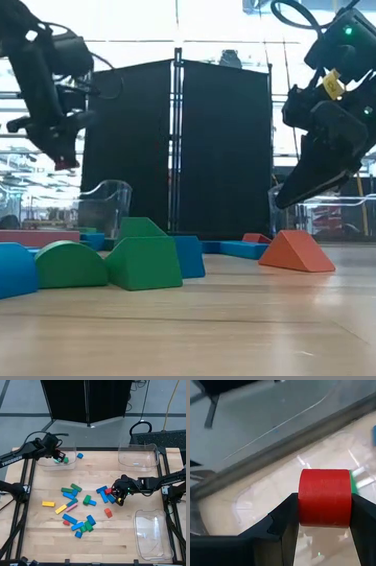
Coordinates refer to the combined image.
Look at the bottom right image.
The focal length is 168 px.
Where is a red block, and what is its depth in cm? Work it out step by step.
Location: (324, 497)
Edges: (324, 469), (324, 526)
Size in pixels = 526 − 469 = 57 px
Actual size ≈ 3.4 cm
Distance = focal length × actual size ÷ size in pixels = 168 × 3.4 ÷ 57 = 10.0 cm
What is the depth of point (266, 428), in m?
1.227
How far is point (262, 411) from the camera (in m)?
1.263
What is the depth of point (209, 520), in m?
0.256
